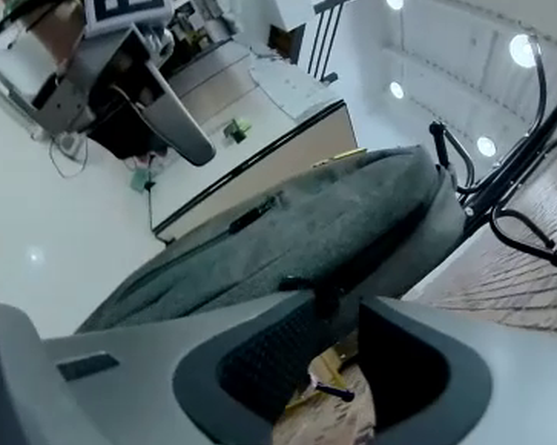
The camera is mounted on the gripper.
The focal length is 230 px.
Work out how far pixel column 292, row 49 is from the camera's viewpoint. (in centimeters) The camera is 332.2 cm from pixel column 292, row 49.
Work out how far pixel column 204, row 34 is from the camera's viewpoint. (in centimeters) The camera is 310.3 cm from pixel column 204, row 34.
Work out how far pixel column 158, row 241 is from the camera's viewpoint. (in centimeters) The camera is 195.9 cm from pixel column 158, row 241.
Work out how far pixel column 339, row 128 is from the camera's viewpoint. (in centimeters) The camera is 166.7 cm from pixel column 339, row 128.
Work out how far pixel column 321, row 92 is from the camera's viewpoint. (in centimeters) The camera is 160.4 cm from pixel column 321, row 92.
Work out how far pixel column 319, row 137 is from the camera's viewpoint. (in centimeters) The camera is 167.6 cm from pixel column 319, row 137.
